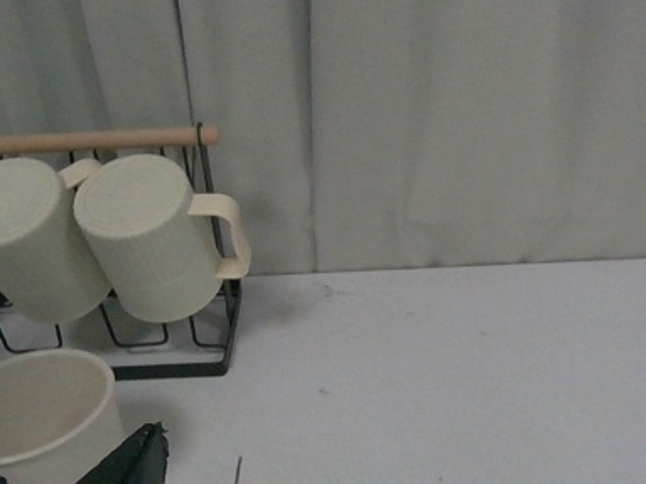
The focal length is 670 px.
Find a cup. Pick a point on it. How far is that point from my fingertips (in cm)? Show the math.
Where the fingertips would meet: at (410, 427), depth ≈ 10.0 cm
Cup: at (139, 209), depth ≈ 43.0 cm
Ahead = object depth − fingertip depth = 43.0 − 10.0 = 33.0 cm
Right of the fingertips ≈ -14.8 cm
Down from the fingertips ≈ -6.5 cm
Straight-line distance = √(ahead² + right² + down²) = √(33.0² + (-14.8)² + (-6.5)²) = 36.7 cm
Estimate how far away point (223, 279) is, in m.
0.502
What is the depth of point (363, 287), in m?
0.640
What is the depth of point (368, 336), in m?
0.573
